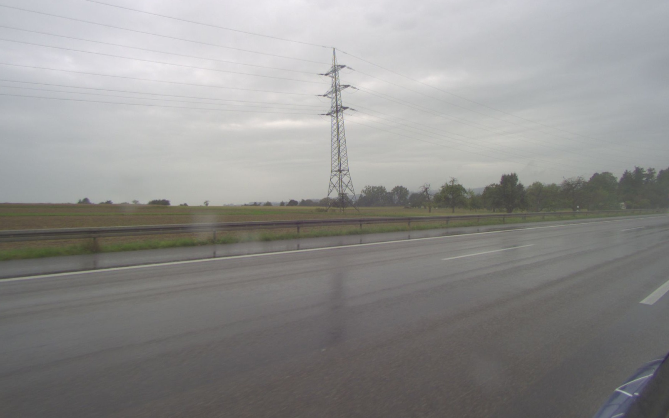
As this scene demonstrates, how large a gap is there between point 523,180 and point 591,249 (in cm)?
6495

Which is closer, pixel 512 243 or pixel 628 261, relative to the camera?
pixel 628 261

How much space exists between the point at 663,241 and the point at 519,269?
10073 millimetres

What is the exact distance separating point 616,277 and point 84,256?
1255 centimetres

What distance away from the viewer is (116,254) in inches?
425

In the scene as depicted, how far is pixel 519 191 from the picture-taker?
6962cm

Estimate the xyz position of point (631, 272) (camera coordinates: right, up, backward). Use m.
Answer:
(6.33, -1.29, -8.43)

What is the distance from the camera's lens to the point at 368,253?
1085 centimetres

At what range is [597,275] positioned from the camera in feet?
25.6

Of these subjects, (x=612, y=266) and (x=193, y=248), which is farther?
(x=193, y=248)

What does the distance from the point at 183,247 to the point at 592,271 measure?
1123 centimetres

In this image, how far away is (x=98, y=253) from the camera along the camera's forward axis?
439 inches

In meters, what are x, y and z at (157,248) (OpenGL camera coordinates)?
(-5.65, -1.21, -12.01)

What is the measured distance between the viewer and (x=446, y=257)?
10.2 meters

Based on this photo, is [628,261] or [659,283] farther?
[628,261]

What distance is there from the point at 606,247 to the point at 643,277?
225 inches

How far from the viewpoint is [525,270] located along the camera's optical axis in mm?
8402

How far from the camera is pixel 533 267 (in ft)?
29.2

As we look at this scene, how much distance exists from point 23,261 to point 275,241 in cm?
743

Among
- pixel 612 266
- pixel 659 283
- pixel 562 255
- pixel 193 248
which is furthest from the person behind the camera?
pixel 193 248

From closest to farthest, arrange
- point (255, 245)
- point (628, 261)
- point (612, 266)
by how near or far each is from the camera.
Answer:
1. point (612, 266)
2. point (628, 261)
3. point (255, 245)

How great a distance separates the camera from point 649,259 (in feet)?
32.8

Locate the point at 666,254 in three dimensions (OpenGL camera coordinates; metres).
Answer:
(9.42, -1.24, -11.26)
